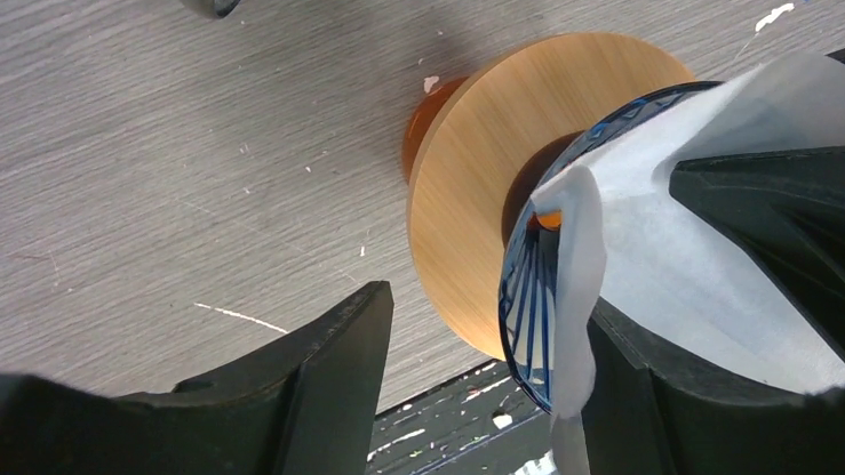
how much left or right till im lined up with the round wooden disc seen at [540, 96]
Right by 0.8 inches.
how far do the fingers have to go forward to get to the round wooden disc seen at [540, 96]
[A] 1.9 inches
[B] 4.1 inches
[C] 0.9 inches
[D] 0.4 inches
A
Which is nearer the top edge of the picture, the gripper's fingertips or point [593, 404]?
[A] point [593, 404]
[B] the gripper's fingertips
B
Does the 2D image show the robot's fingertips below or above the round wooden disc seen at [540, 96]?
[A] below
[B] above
A
